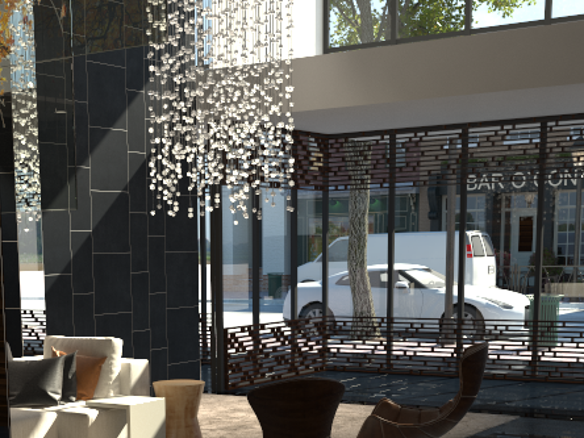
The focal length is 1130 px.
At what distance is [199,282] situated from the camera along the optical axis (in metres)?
11.8

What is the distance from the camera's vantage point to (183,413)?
324 inches

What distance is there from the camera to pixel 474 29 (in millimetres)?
13170

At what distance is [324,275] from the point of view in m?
14.0

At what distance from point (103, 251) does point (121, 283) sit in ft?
1.29

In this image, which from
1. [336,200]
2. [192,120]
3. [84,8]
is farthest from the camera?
[336,200]

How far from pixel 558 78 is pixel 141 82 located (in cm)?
373

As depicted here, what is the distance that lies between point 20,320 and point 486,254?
5665mm

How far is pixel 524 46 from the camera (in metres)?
10.5

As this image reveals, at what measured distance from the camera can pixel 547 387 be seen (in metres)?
12.1

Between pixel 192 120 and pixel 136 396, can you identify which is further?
pixel 192 120

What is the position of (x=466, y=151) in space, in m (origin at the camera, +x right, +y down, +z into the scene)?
(1.88, -0.68, 13.10)

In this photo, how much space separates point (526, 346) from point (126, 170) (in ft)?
15.9

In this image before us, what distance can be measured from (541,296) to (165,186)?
468 cm

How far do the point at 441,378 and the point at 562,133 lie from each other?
2.89 m

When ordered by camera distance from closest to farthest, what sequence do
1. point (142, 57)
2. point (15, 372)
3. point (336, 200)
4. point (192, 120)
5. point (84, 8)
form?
1. point (84, 8)
2. point (15, 372)
3. point (192, 120)
4. point (142, 57)
5. point (336, 200)

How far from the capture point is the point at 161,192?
37.0 ft

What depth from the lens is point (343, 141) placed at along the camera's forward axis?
13953 millimetres

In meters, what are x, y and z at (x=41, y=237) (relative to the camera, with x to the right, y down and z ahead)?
(-2.15, 0.15, 9.77)

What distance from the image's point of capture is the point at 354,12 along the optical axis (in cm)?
1392

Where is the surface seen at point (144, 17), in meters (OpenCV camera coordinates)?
(-0.54, -0.70, 4.28)

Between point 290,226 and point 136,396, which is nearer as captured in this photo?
point 136,396
